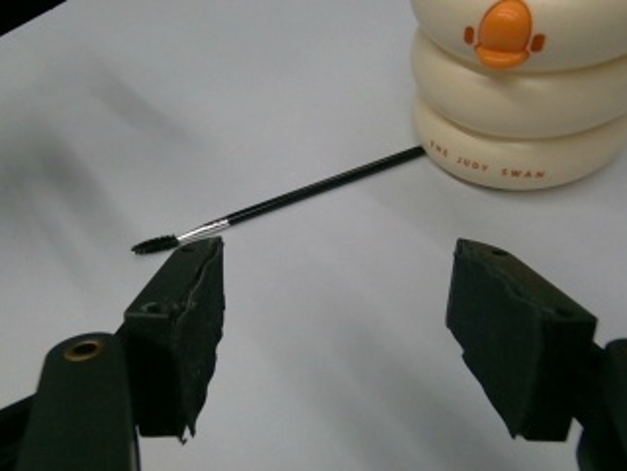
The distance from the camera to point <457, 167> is 20.7 centimeters.
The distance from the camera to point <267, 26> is 35.9 centimeters.
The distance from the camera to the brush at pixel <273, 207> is 23.6 centimeters.
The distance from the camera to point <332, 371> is 17.8 centimeters.
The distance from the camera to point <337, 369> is 17.8 centimeters.
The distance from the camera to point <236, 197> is 24.9 centimeters.
